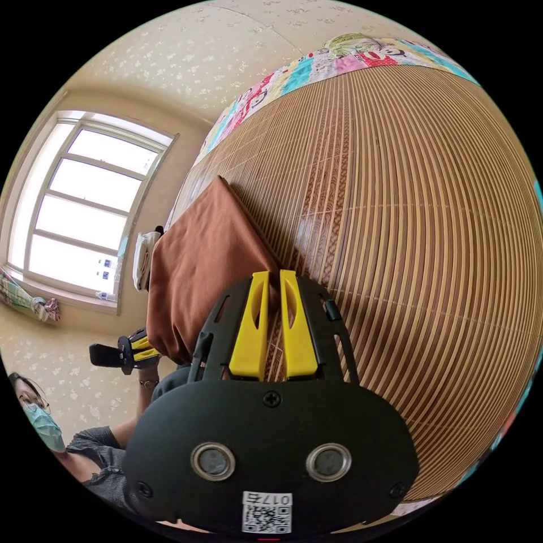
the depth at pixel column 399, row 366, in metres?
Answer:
About 0.091 metres.
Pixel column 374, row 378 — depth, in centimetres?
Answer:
The depth is 10.3 centimetres.
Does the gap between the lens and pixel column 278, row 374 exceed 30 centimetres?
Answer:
no
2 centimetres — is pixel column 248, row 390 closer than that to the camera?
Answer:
no
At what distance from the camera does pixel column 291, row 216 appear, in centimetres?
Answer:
22.0 centimetres from the camera.
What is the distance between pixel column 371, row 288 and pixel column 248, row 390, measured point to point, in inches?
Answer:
roughly 5.1 inches
